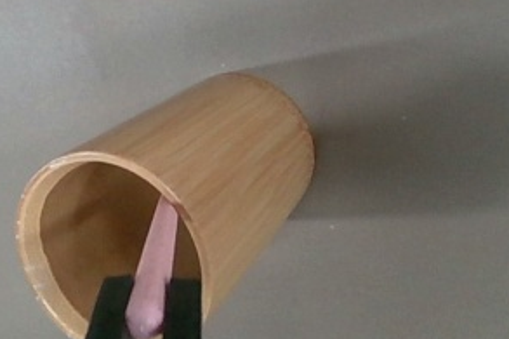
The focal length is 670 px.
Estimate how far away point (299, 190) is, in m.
0.327
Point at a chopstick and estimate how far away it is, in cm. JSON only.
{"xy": [160, 259], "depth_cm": 17.4}
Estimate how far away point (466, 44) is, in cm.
29.8
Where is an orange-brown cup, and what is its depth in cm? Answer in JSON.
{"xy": [193, 172], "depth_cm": 24.4}
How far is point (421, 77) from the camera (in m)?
0.310
